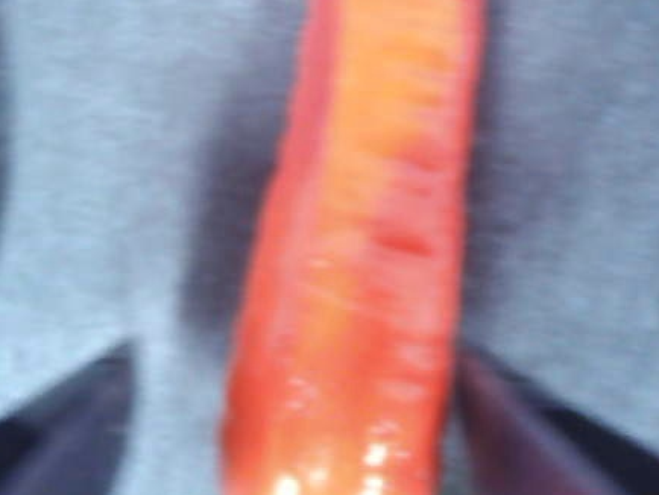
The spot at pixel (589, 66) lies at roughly 13 cm from the camera.
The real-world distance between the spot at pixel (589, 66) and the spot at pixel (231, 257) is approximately 8 cm.
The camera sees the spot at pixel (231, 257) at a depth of 14 cm.
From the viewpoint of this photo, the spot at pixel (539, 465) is 11 cm away.
